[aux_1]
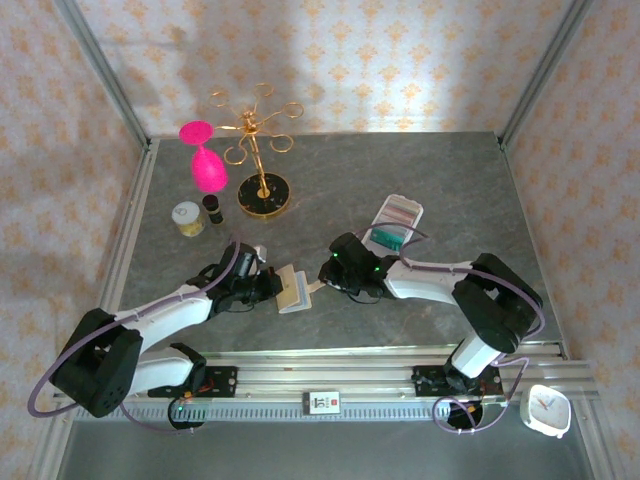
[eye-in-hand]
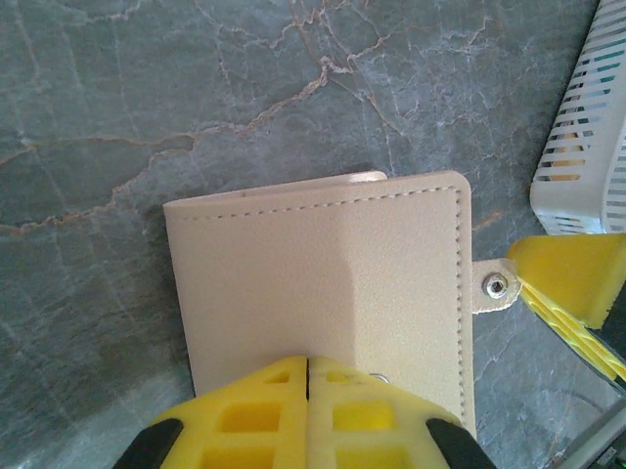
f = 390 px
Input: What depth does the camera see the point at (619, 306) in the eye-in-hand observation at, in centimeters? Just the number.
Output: 11.9
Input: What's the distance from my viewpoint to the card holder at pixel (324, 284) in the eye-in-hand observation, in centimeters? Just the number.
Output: 8.8
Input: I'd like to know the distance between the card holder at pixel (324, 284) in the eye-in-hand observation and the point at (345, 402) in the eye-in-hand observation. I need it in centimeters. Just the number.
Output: 2.7
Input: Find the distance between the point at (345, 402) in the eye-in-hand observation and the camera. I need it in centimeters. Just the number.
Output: 6.9
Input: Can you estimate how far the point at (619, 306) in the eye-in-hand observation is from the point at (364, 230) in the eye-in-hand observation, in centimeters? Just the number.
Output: 9.4
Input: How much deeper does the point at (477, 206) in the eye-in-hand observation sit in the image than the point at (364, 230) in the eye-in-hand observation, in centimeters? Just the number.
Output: 10.9
